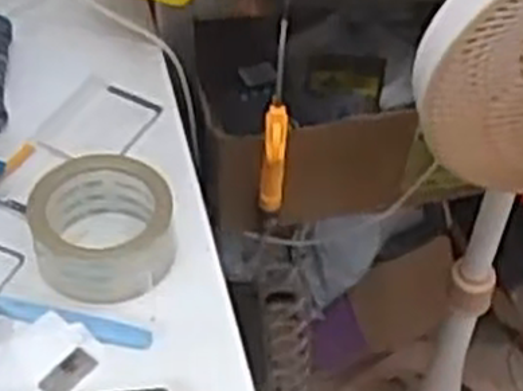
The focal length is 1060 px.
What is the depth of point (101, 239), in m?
0.74
